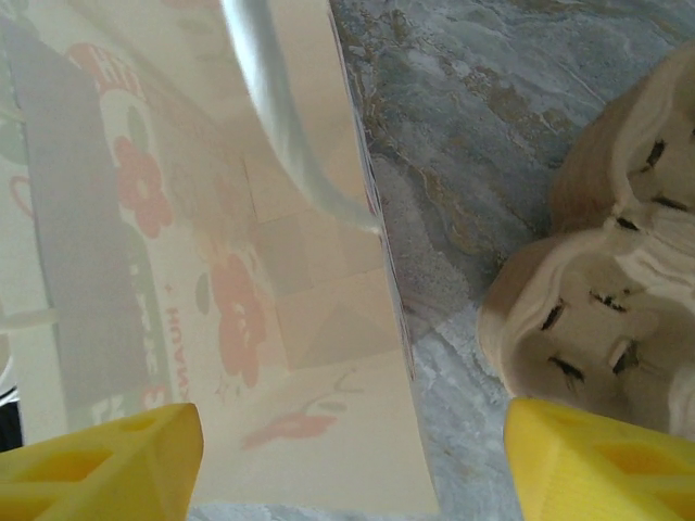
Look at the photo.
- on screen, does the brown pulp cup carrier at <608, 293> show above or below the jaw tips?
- In the image, the brown pulp cup carrier at <608, 293> is above the jaw tips.
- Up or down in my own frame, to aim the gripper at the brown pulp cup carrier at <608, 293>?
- The gripper should go down.
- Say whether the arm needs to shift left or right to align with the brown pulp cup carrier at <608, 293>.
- Should be right.
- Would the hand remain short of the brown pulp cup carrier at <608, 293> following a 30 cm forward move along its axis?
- No
